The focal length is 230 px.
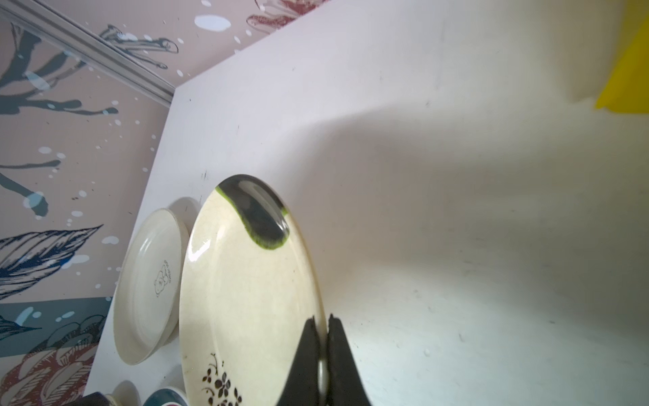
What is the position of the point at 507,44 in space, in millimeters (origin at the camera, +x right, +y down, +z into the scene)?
(135, -107, 167)

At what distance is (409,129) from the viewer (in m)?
0.192

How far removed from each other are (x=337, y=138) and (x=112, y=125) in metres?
0.556

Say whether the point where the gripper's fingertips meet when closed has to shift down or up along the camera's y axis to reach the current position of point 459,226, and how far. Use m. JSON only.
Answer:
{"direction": "up", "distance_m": 0.033}

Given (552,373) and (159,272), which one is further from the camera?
(159,272)

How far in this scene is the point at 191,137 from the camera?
0.427 meters

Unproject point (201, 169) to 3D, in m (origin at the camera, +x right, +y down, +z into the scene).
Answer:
(-0.201, -0.047, 0.376)

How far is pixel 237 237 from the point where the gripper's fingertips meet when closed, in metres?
0.090

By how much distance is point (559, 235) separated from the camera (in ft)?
0.420

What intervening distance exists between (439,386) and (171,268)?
36.8 centimetres

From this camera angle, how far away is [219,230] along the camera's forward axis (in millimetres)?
167

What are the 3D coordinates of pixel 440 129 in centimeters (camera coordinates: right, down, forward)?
(9.2, -5.1, 17.8)

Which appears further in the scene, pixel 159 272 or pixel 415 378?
pixel 159 272

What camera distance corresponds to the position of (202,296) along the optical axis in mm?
174

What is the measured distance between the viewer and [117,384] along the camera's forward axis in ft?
1.177

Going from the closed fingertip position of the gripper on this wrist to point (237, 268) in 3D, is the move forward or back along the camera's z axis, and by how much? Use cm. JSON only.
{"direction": "forward", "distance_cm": 6.2}

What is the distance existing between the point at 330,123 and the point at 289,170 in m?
0.066

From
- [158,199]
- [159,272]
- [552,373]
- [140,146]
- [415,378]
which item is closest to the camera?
[552,373]

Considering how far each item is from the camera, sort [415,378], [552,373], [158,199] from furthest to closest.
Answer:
[158,199] > [415,378] > [552,373]

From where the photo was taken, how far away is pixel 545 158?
0.139m

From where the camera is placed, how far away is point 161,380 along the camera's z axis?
0.298 metres

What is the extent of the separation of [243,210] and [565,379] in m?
0.192

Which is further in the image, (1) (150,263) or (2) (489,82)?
(1) (150,263)

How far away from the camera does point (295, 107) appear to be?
0.281 meters

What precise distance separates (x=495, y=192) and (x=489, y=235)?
0.089 feet

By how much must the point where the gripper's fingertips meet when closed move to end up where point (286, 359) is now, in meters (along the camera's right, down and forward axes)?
(-0.019, 0.031, 0.029)

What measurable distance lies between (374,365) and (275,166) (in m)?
0.209
